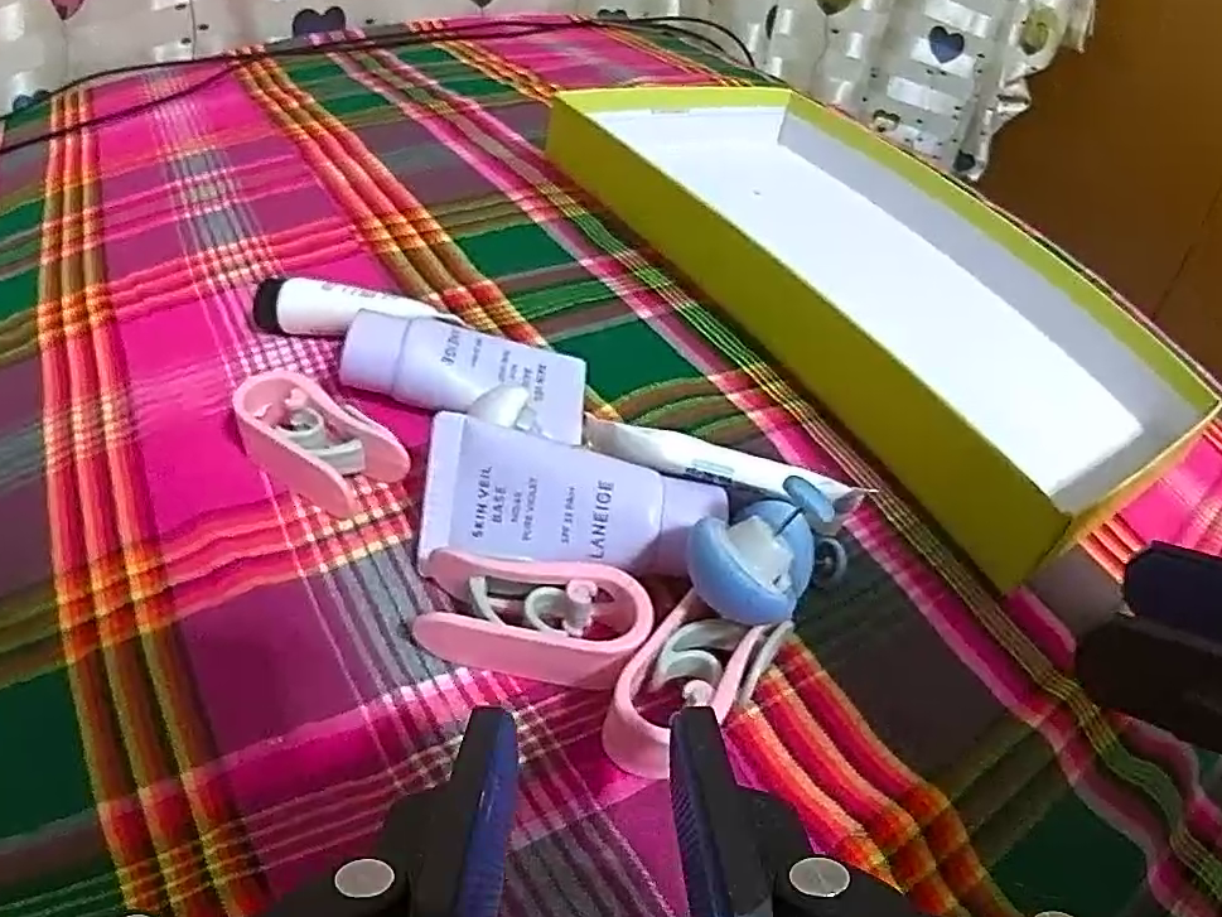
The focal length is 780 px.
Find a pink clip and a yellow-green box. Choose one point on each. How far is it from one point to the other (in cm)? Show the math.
Pink clip: pixel (308, 443), depth ≈ 18.8 cm
Yellow-green box: pixel (995, 381), depth ≈ 26.7 cm
Offset in the image plane ≈ 22.8 cm
Depth offset = 26.7 - 18.8 = 7.9 cm
Total distance = √(offset in the image plane² + depth offset²) = √(22.8² + 7.9²) = 24.1 cm
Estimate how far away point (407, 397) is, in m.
0.21
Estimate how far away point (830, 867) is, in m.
0.08
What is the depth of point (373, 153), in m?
0.33
